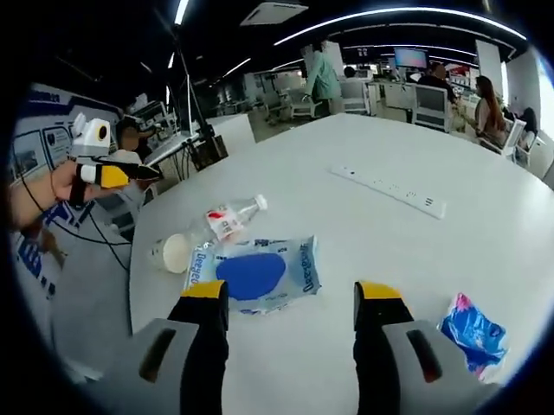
**Question:** Please report the distance between the lens and the white table at column 389, row 252.
**Answer:** 235 mm

**Question:** Distance between the long white power strip at column 389, row 190 and the point at column 348, row 321 please
**Answer:** 278 mm

**Question:** What's the length of the vector from the blue-and-white pouch at column 254, row 273 to the white table at column 389, row 252?
**Answer:** 205 mm

**Question:** Depth to the long white power strip at column 389, row 190, please.
**Answer:** 345 mm

**Question:** Give me the range from the camera to the point at column 348, row 321.
**Answer:** 174 mm

